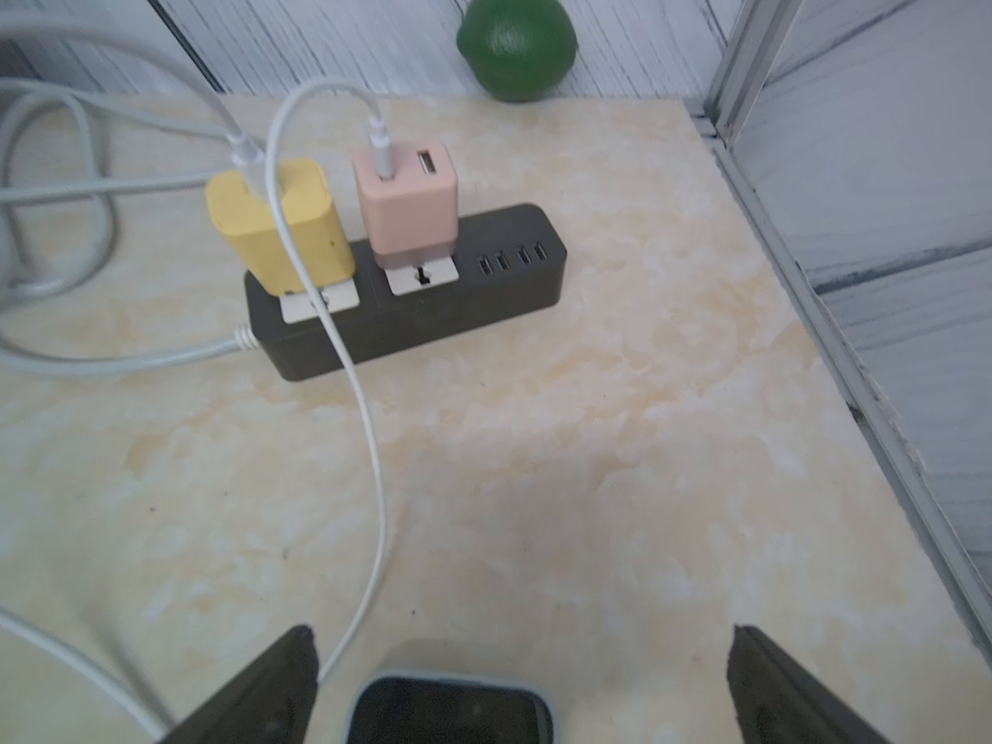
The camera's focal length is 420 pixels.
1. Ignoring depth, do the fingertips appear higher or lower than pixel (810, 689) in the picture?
higher
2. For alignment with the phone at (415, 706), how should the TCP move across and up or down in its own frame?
4.0 cm left; 6.8 cm down
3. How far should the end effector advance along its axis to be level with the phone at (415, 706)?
2.2 cm
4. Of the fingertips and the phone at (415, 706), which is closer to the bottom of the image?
the phone at (415, 706)
